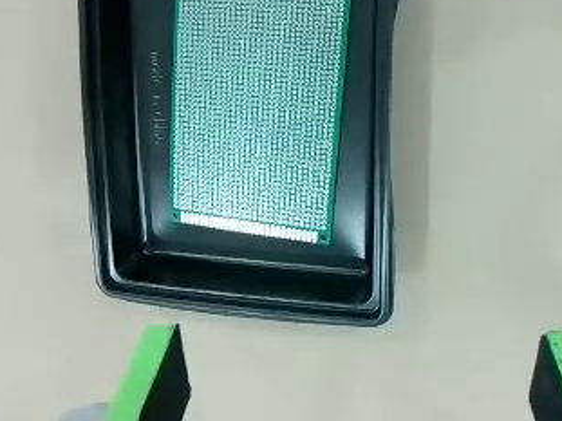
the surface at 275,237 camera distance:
30.3 centimeters
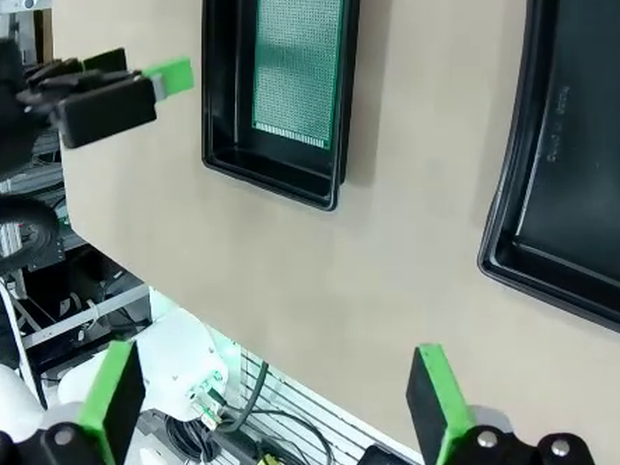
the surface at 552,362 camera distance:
30.0 centimeters
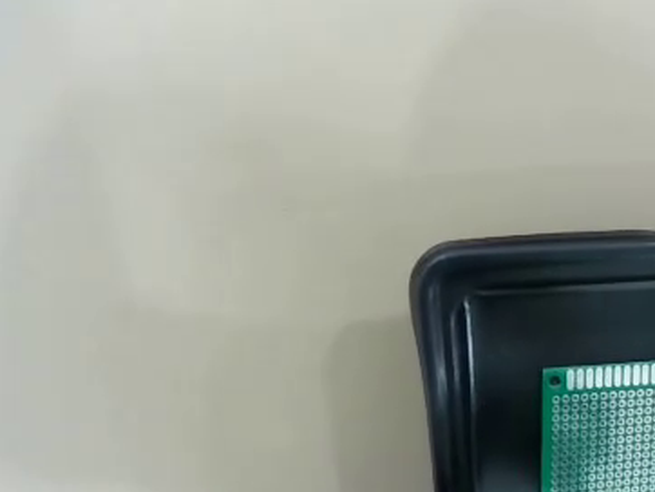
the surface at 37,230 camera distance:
16.6 centimeters
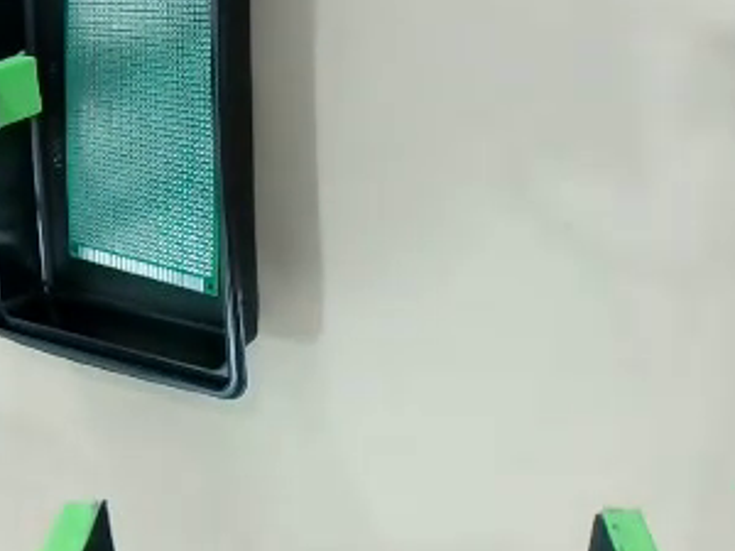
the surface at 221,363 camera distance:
30.1 centimeters
